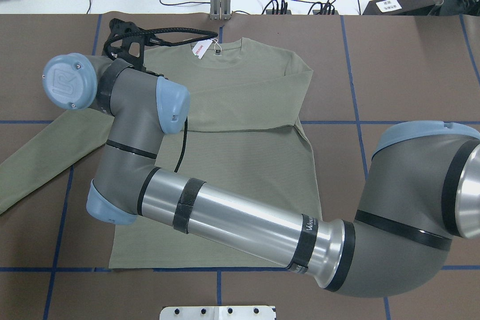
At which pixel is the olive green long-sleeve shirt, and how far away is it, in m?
(245, 128), 0.888 m
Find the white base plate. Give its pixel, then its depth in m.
(221, 312), 0.704 m
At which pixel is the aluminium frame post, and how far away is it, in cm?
(220, 10), 99.0 cm
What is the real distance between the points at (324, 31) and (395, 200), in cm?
80.5
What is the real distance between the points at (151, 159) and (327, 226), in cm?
26.2
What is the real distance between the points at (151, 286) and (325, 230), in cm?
50.1
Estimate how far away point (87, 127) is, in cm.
88.7
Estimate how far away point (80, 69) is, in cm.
41.1
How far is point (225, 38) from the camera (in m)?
1.010
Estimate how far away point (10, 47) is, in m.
0.980
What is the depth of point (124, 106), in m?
0.436
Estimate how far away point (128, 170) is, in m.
0.429
